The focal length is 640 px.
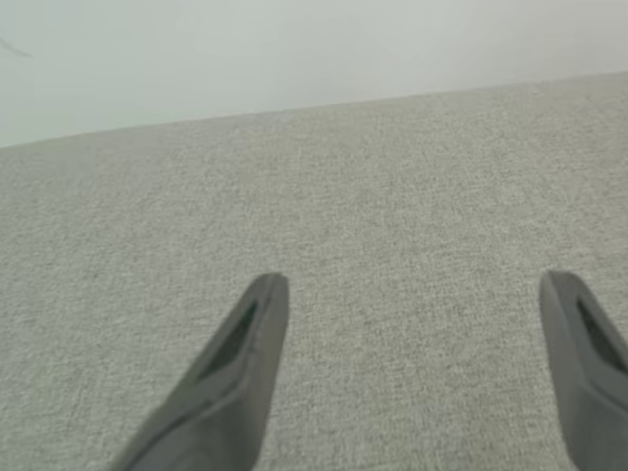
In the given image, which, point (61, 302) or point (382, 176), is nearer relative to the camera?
point (61, 302)

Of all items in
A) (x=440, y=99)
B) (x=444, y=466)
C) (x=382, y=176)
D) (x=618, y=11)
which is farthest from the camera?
(x=618, y=11)

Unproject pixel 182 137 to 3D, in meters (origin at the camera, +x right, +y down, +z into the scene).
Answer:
(-0.065, -0.049, 0.328)

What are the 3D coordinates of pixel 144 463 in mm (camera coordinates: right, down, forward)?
(-18, 25, 73)

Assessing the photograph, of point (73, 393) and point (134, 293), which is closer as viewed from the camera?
point (73, 393)

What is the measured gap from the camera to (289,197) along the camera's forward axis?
0.251 metres

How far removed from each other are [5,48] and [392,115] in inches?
12.44

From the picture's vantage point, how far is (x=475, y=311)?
180mm

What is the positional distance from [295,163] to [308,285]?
0.087 metres

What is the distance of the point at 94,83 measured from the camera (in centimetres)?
49.5

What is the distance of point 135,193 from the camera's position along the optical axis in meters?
0.281

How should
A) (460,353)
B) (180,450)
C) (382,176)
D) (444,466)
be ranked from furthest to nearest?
1. (382,176)
2. (460,353)
3. (444,466)
4. (180,450)

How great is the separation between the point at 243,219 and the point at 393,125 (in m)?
0.097

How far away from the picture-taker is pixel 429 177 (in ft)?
0.802

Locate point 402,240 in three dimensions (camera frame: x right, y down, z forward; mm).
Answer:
(30, 1, 213)

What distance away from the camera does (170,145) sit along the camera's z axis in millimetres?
323

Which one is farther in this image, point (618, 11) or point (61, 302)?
point (618, 11)

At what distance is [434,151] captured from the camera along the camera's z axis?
26.5 centimetres

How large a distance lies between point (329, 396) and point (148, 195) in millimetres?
144

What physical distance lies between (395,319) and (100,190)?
164mm

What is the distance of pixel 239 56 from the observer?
1.575 ft

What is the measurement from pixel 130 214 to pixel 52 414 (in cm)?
10.0

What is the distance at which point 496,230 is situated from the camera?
209mm
